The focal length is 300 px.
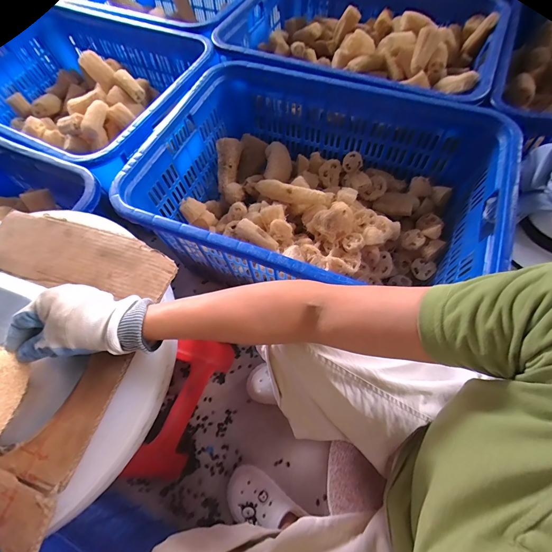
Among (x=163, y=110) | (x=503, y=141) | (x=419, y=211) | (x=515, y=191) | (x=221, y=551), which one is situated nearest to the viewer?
(x=221, y=551)

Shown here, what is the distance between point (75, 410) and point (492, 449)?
42.1 cm

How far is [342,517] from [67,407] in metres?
0.393

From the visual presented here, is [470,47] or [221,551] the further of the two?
[470,47]

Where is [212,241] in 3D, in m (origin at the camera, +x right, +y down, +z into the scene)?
(-0.125, -0.067, 0.588)

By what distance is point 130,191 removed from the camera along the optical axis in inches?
27.07

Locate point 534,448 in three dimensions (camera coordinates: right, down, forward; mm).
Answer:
(166, 110, 192)

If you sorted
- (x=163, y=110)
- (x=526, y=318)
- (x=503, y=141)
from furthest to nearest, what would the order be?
(x=163, y=110) → (x=503, y=141) → (x=526, y=318)

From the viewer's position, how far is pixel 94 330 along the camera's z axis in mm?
322

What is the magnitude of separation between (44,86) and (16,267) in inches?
48.52

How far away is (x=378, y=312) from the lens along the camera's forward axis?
0.904ft

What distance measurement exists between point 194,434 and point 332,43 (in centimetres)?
140.4

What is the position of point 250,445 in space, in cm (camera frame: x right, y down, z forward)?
(-6.7, 44.1, 78.0)

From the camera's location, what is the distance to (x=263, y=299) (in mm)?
329

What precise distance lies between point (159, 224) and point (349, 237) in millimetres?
455

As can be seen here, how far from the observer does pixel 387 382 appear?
14.55 inches

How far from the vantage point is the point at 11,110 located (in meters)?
1.142

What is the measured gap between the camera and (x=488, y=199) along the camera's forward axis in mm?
678

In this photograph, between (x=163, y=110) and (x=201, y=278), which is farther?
(x=201, y=278)

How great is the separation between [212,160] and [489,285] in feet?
2.954

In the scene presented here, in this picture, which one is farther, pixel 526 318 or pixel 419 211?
pixel 419 211

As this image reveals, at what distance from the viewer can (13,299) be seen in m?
0.425

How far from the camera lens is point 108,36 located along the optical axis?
111.8cm
